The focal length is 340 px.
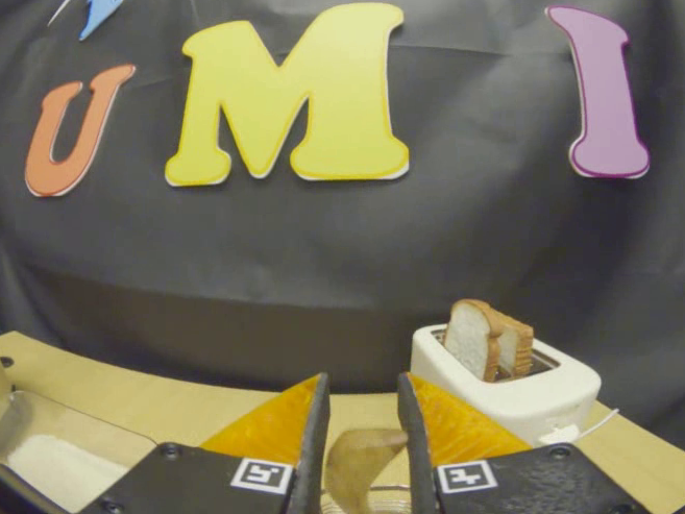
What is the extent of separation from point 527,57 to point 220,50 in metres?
0.455

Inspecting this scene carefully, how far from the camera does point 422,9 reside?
36.8 centimetres

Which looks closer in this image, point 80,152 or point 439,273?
point 439,273

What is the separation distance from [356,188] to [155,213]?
0.976ft

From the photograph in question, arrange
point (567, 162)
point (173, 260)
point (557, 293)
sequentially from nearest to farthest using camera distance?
1. point (567, 162)
2. point (557, 293)
3. point (173, 260)

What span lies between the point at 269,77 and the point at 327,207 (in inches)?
9.15

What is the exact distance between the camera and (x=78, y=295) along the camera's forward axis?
0.483 meters

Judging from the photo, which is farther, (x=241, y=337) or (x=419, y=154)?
(x=241, y=337)

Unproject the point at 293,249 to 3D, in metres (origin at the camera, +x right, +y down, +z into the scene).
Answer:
(-0.061, -0.011, 0.425)

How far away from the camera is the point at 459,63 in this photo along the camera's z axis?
0.365 meters

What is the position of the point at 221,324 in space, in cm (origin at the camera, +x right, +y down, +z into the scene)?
(-16.9, 10.7, 45.0)

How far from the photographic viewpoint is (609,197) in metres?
0.349

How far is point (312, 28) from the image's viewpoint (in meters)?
0.396

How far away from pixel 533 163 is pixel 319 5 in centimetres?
41.5

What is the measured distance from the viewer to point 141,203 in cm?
45.4

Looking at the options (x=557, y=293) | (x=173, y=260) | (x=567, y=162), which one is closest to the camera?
(x=567, y=162)

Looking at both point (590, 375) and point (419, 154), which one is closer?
point (590, 375)

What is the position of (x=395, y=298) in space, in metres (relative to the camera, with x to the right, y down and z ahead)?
(0.065, 0.058, 0.416)

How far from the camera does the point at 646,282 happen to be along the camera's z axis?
0.359 m

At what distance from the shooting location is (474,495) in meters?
0.049

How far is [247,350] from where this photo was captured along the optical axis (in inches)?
17.93

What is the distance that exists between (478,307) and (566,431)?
0.159 m

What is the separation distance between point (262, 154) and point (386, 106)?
0.173m
